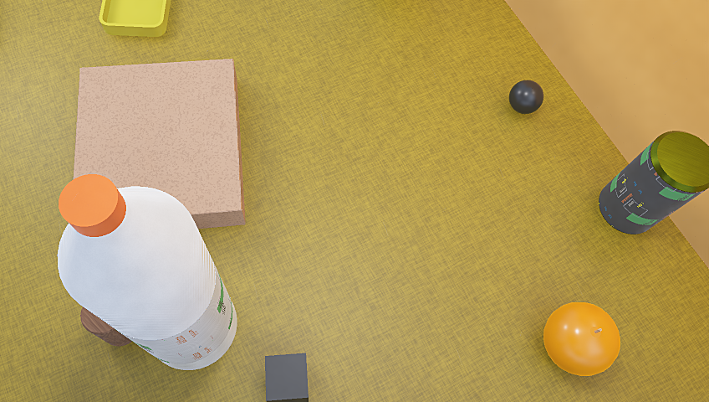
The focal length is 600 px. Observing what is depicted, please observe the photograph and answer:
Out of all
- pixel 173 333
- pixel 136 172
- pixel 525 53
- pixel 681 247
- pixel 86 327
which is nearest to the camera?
pixel 173 333

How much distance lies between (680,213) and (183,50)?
0.669 meters

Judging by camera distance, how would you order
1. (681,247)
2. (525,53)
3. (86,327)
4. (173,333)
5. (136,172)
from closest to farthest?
(173,333), (86,327), (136,172), (681,247), (525,53)

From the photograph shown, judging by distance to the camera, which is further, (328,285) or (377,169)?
(377,169)

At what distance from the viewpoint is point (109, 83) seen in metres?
0.657

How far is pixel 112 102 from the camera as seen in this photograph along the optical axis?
2.124 feet

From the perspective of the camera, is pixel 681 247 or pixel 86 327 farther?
pixel 681 247

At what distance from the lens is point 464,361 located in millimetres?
606

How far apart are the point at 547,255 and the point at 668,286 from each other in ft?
0.439

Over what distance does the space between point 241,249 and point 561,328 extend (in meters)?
0.328

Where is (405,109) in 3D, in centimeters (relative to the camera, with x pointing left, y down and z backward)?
(-6.0, -10.9, -71.9)

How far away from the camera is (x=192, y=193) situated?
0.612 meters

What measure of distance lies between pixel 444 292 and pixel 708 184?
27.1cm

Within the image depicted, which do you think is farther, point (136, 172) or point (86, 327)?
point (136, 172)

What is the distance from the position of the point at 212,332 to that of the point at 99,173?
0.224 metres

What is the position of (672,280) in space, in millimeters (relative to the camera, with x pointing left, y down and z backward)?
(-345, 86, -656)

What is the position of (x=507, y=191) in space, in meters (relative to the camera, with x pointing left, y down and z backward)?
(-0.173, -0.011, -0.685)

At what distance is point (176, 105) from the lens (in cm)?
65.2

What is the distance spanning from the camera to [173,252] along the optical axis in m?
0.370

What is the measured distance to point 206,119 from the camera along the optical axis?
0.648m

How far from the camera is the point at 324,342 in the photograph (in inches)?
23.75

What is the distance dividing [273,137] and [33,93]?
0.916ft

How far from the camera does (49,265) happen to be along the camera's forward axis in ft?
2.016
